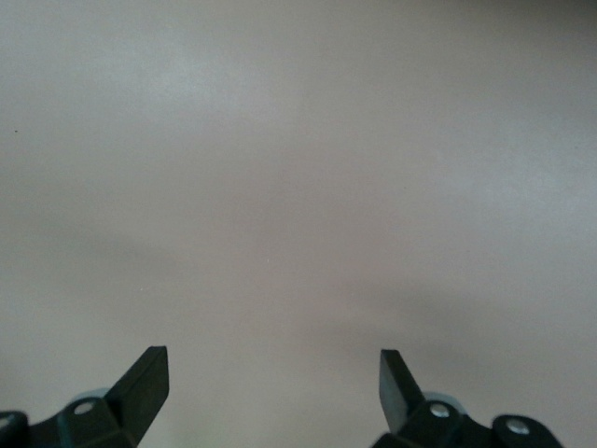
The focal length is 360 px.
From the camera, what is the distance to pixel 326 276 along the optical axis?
0.53m

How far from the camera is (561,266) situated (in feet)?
1.67

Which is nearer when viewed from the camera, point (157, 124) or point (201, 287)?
point (157, 124)

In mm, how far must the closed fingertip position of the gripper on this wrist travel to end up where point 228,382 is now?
445

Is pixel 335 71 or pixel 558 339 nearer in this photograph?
pixel 335 71

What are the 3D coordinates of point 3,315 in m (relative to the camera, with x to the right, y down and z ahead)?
(-0.462, 0.140, 0.555)

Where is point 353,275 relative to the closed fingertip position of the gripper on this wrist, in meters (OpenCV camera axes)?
(0.086, 0.013, 0.359)

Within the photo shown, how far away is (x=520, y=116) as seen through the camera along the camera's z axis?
48.1 cm

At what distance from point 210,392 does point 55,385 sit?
0.819ft

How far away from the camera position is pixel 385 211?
19.97 inches

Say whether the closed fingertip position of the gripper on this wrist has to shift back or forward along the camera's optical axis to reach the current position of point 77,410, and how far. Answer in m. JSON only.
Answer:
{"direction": "back", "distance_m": 0.059}

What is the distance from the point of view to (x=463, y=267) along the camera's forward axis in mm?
514

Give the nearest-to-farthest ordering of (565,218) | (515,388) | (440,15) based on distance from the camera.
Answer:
1. (440,15)
2. (565,218)
3. (515,388)

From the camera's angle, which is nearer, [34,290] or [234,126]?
[234,126]

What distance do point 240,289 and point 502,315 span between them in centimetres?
38.5

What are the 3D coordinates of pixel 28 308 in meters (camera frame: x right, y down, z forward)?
(-0.421, 0.128, 0.552)

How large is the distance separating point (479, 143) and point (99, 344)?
0.64 meters

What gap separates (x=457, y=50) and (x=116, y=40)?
18.11 inches

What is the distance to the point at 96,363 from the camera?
56.1 cm

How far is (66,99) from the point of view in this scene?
503mm

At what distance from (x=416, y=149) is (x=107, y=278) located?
19.18 inches

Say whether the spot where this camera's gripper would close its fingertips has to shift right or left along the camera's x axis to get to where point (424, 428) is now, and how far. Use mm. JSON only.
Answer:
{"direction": "right", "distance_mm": 44}

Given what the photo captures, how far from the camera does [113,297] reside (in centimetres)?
54.4

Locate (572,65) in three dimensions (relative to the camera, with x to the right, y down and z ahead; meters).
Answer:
(0.356, -0.209, 0.469)

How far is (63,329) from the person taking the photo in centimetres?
55.5

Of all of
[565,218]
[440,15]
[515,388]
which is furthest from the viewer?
[515,388]

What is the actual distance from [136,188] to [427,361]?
0.50 meters
